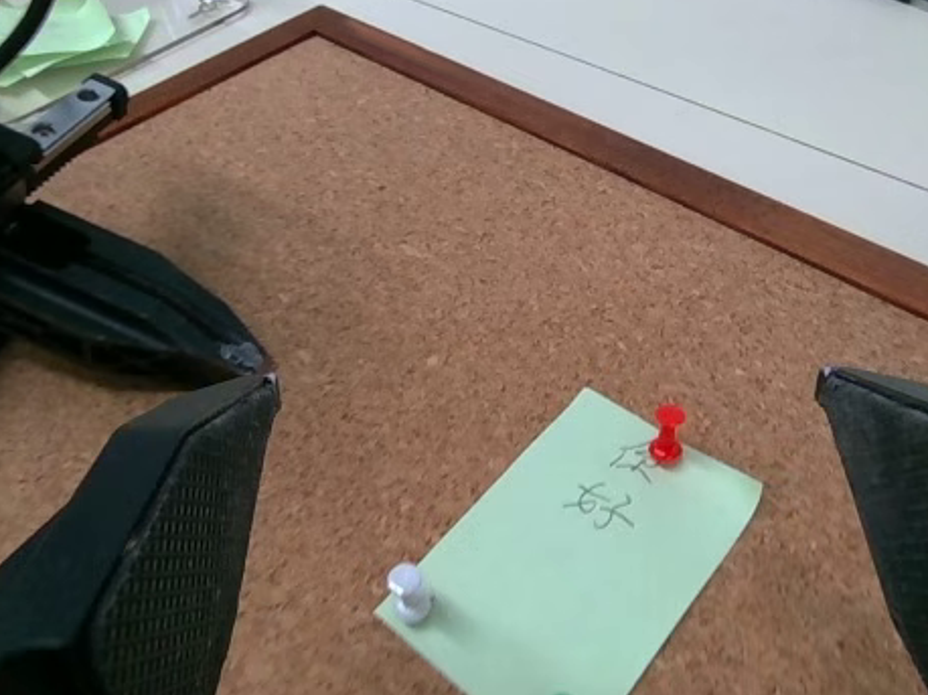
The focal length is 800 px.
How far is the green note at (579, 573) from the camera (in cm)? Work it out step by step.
Real span ~ 5.0 cm
Endpoints: (476, 501), (667, 635)
Span in the image = sqrt((667 - 476)**2 + (635 - 501)**2) = 233 px
Distance = focal length * real span / span in the image = 800 * 5.0 / 233 = 17.2 cm
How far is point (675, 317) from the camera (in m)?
0.220
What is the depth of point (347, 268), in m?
0.245
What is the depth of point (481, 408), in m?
0.204
